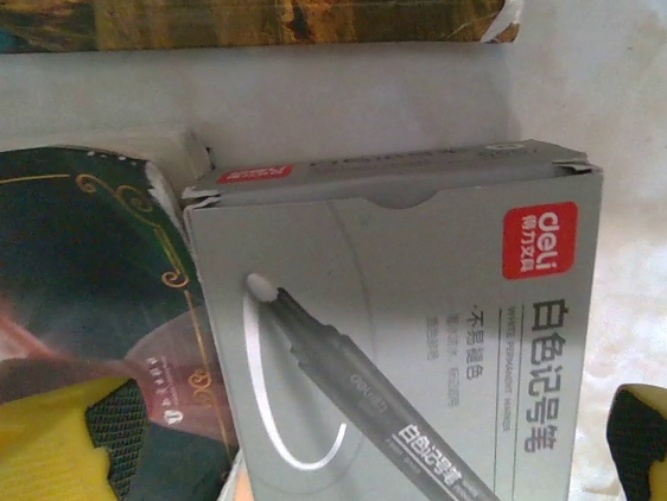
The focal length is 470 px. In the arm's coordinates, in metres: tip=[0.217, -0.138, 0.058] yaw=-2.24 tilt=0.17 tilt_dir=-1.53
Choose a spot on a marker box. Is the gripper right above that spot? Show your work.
Marker box: at (402, 303)
Where the gripper would land: (369, 372)
Gap right in the picture ≈ 0.007 m
Gap up in the picture ≈ 0.017 m
Picture right, in the arm's axes = (cos(yaw), sin(yaw)) = (cos(-2.24), sin(-2.24)) = (-0.620, -0.784)
Picture up, in the arm's axes = (-sin(yaw), cos(yaw)) = (0.784, -0.620)
Move = gap right * picture right + gap up * picture up = 0.007 * (-0.620, -0.784) + 0.017 * (0.784, -0.620) = (0.009, -0.016) m
New position = tip + move = (0.217, -0.138) + (0.009, -0.016) = (0.226, -0.154) m
Distance to move = sqrt(0.009^2 + (-0.016)^2) = 0.018 m
Lined up (within 0.02 m)? 0.018 < 0.02, so yes
